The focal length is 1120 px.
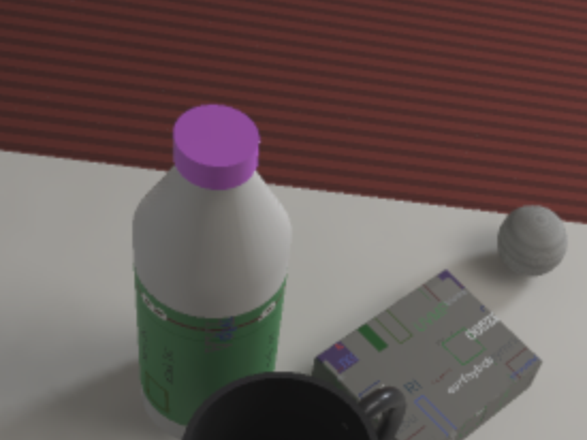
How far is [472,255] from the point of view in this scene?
25.11 inches

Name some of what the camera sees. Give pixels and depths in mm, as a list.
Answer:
- box (434, 368): 556 mm
- bottle (208, 268): 449 mm

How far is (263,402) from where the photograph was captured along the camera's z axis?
1.549ft

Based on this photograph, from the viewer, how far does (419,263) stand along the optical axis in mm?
631

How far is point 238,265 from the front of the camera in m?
0.451

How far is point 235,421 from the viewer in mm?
477

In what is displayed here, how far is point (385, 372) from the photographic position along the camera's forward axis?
1.811 feet
